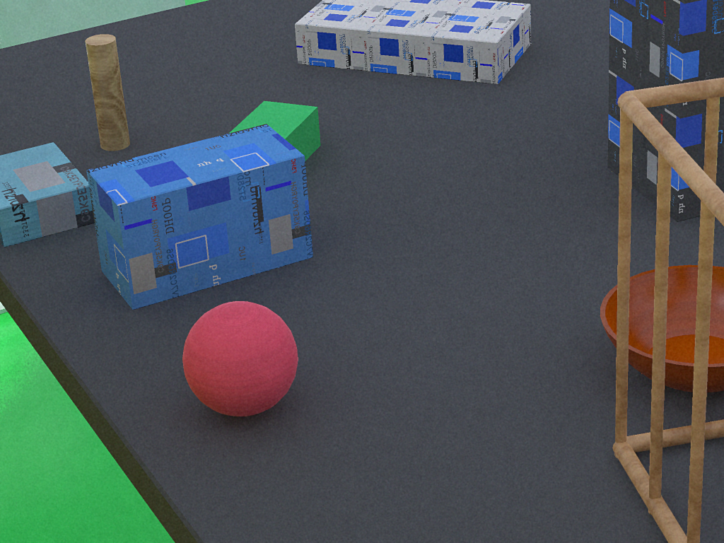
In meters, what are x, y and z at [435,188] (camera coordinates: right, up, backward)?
(0.053, 0.061, -1.245)

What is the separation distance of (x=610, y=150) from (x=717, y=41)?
0.485ft

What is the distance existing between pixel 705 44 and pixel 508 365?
0.863ft

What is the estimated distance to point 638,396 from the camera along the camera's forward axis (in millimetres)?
993

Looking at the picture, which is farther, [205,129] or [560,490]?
[205,129]

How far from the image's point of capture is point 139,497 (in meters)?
2.051

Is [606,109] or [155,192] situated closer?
[155,192]

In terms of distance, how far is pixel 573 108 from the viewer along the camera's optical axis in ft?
4.443

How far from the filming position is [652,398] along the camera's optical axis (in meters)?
0.862

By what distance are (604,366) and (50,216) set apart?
1.383 ft

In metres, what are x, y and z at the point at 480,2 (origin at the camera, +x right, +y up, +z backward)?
(0.102, 0.231, -1.468)

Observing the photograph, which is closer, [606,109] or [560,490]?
[560,490]

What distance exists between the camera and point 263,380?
0.964 m

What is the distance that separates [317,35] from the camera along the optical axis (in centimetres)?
144.8

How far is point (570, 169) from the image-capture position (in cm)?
125.9

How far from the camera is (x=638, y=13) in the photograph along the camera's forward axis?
1.159m

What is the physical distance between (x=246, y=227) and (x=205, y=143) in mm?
68
